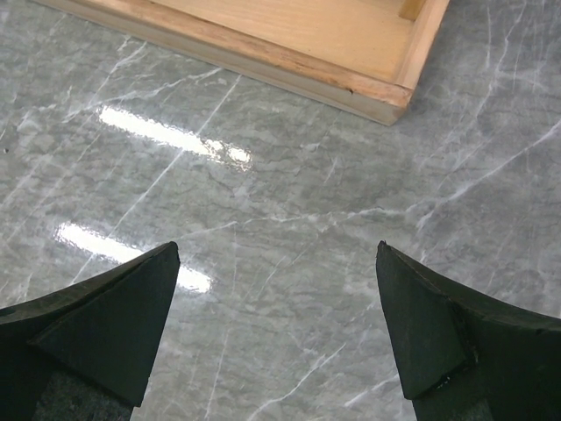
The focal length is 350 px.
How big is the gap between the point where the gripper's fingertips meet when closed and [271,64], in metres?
0.183

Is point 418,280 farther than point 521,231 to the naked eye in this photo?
No

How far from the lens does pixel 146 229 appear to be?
330 millimetres

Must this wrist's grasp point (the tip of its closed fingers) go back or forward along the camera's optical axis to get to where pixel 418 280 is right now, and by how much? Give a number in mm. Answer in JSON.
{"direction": "back", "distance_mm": 49}

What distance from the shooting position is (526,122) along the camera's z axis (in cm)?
30.6

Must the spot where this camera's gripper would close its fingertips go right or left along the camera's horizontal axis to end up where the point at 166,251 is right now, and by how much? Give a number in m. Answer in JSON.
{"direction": "left", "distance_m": 0.042}

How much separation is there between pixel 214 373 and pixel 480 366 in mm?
304

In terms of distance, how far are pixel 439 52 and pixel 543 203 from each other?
166 mm

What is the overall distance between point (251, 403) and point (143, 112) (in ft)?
0.969

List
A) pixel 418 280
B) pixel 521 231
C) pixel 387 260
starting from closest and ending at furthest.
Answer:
pixel 418 280, pixel 387 260, pixel 521 231

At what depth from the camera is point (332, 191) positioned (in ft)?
1.044

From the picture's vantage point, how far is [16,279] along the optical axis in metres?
0.339

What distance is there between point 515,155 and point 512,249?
0.084 meters

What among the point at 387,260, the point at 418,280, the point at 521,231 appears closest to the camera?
the point at 418,280

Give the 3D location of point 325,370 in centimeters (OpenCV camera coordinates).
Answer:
(3.5, 14.9, 31.6)

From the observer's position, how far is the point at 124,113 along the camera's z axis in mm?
334

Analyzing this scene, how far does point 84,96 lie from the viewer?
0.337 m

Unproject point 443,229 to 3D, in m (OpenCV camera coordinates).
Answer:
(0.141, 0.019, 0.310)

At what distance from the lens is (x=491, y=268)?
0.307m

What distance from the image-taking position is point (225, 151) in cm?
32.6

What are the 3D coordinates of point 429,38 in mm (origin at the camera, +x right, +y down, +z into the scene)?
(109, -131, 262)

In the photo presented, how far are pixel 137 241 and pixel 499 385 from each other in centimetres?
32.5

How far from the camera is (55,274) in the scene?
0.336 m

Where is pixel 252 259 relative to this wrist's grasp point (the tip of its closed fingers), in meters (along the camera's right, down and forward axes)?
(-0.028, 0.029, 0.173)

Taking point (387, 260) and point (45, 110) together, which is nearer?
point (387, 260)

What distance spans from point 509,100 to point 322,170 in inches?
7.10
